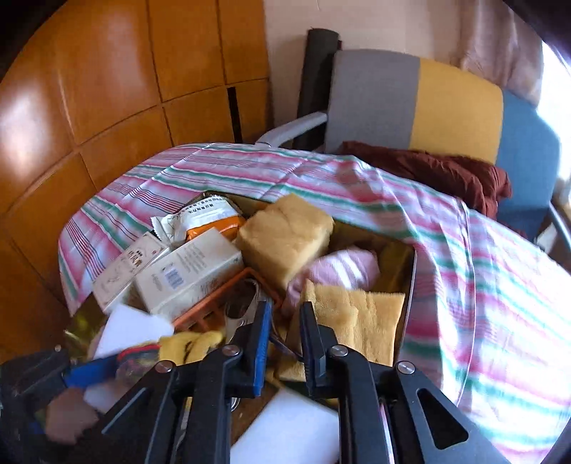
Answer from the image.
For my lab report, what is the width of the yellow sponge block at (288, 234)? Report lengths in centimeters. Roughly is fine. Looks like 8 centimeters.
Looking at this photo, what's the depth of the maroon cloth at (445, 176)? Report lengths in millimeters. It's about 436 millimeters away.
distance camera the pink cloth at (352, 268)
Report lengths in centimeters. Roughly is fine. Somewhere near 19 centimeters.
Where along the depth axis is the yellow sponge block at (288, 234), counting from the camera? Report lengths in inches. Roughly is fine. The camera is 7 inches from the yellow sponge block at (288, 234).
